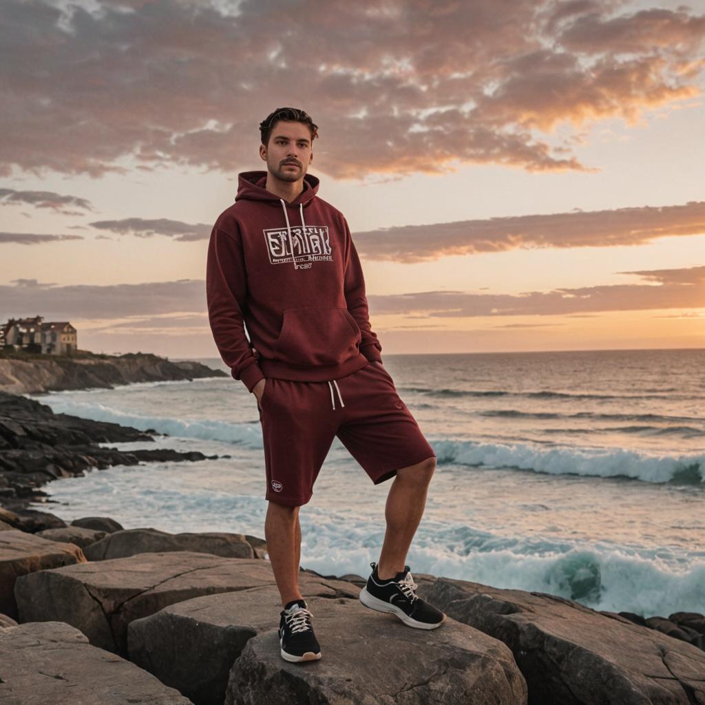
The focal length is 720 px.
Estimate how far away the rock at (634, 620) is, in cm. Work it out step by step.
Edge pixels: (618, 613), (646, 622)
True size ≈ 35.2 cm
Size in pixels = √((646 - 618)² + (622 - 613)²) = 29 px
Distance = focal length × true size / size in pixels = 720 × 35.2 / 29 = 873.9 cm
